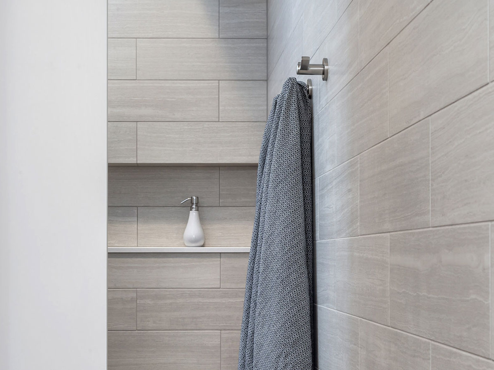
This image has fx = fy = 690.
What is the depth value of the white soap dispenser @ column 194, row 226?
7.5 ft, roughly.
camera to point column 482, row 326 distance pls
It's about 2.9 ft away.
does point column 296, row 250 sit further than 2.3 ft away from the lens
Yep
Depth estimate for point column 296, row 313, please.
About 4.8 ft.
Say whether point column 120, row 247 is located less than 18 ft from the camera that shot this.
Yep
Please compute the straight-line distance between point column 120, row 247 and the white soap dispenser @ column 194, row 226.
About 0.8 ft.
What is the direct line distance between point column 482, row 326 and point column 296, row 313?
My estimate is 2.0 ft.
